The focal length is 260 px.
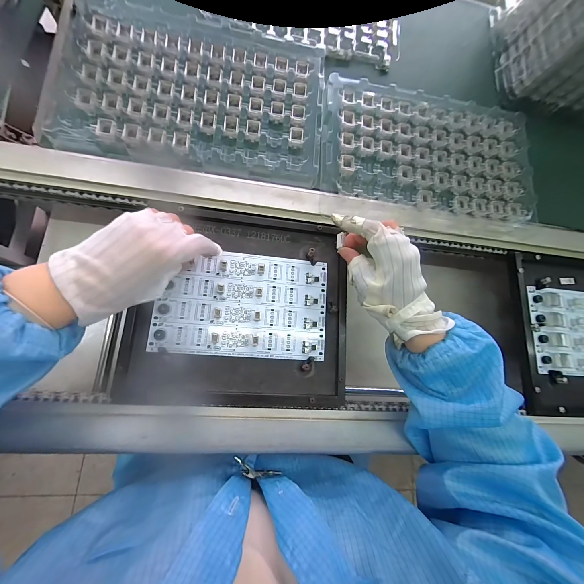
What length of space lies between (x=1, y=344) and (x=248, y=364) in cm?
20.5

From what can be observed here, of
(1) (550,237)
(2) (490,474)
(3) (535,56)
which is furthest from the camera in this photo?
(1) (550,237)

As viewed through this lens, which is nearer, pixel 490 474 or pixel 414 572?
pixel 414 572

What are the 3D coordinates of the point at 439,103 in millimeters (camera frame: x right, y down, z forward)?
(228, -291, 400)

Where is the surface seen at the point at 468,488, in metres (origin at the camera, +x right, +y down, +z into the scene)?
(0.179, 0.199, 0.263)

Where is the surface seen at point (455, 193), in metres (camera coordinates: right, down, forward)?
(0.241, -0.146, 0.384)

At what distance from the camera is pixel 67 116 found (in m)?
0.316

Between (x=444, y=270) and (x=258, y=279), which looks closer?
(x=258, y=279)

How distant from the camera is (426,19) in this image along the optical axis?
0.430 meters

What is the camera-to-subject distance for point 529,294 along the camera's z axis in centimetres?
40.0

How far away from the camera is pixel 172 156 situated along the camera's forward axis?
339 mm

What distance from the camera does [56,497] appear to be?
82.9 cm

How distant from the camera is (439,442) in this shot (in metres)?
0.293

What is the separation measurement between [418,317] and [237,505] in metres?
0.249

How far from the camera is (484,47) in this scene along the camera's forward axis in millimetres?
470

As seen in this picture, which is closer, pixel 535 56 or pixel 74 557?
pixel 74 557

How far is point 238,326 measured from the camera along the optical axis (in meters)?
0.318

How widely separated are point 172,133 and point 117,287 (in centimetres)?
23.5

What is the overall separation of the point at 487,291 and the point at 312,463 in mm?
422

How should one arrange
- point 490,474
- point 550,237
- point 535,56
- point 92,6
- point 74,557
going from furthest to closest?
point 550,237 → point 535,56 → point 92,6 → point 490,474 → point 74,557

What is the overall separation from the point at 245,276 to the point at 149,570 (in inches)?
10.51

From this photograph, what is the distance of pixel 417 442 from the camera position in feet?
1.007

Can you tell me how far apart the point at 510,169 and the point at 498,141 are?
49 mm
